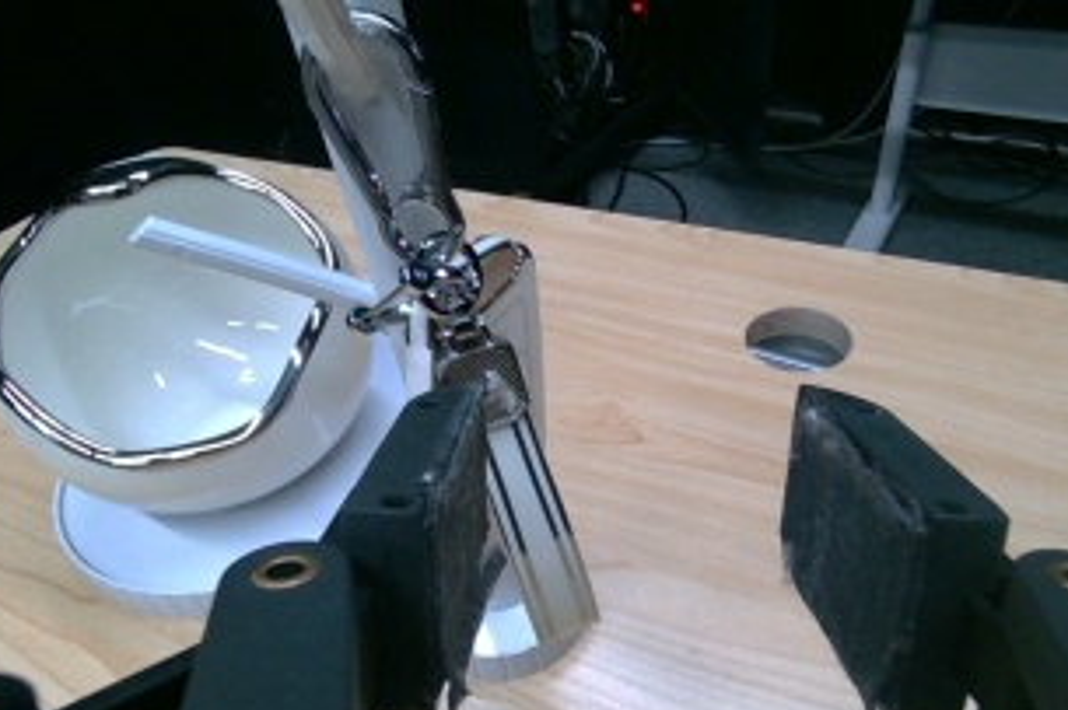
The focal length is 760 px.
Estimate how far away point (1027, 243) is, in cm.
151.4
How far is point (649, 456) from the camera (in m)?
0.32
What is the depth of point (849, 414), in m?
0.09
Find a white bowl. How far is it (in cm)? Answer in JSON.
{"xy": [176, 375], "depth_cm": 32.2}
